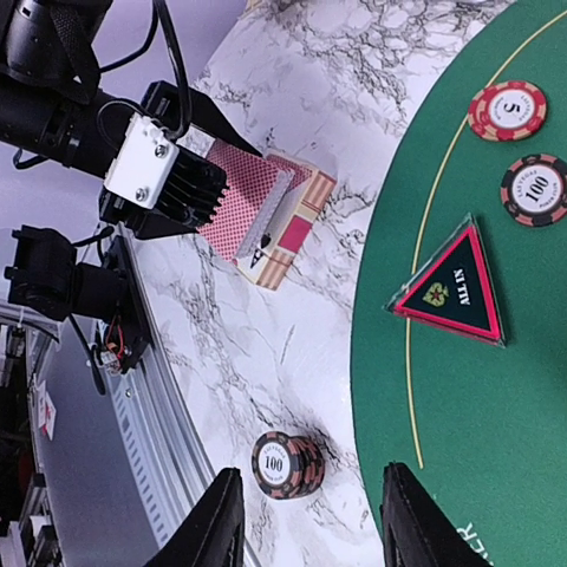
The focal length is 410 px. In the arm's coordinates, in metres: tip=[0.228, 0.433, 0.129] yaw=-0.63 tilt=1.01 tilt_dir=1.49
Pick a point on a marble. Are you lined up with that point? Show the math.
Marble: pixel (323, 82)
Spot straight below the gripper: (463, 448)
Error right in the image ≈ -0.076 m
Error up in the image ≈ 0.285 m
Image right, in the arm's axes = (cos(yaw), sin(yaw)) = (cos(-0.63), sin(-0.63)) = (0.808, -0.589)
Image up, in the arm's axes = (-sin(yaw), cos(yaw)) = (0.589, 0.808)
Move = error right × image right + error up × image up = -0.076 × (0.808, -0.589) + 0.285 × (0.589, 0.808) = (0.106, 0.275) m
Target = tip + move = (0.228, 0.433) + (0.106, 0.275) = (0.334, 0.708) m
Distance to move = √(0.106² + 0.275²) = 0.295 m
Lined up (within 0.02 m)? 0.295 ≥ 0.02, so no
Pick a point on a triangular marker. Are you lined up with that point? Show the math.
Triangular marker: pixel (449, 295)
Spot straight below the gripper: (463, 448)
Error right in the image ≈ 0.001 m
Error up in the image ≈ 0.077 m
Image right, in the arm's axes = (cos(yaw), sin(yaw)) = (cos(-0.63), sin(-0.63)) = (0.808, -0.589)
Image up, in the arm's axes = (-sin(yaw), cos(yaw)) = (0.589, 0.808)
Move = error right × image right + error up × image up = 0.001 × (0.808, -0.589) + 0.077 × (0.589, 0.808) = (0.046, 0.062) m
Target = tip + move = (0.228, 0.433) + (0.046, 0.062) = (0.274, 0.495) m
Distance to move = √(0.046² + 0.062²) = 0.077 m
Lined up (within 0.02 m)? 0.077 ≥ 0.02, so no
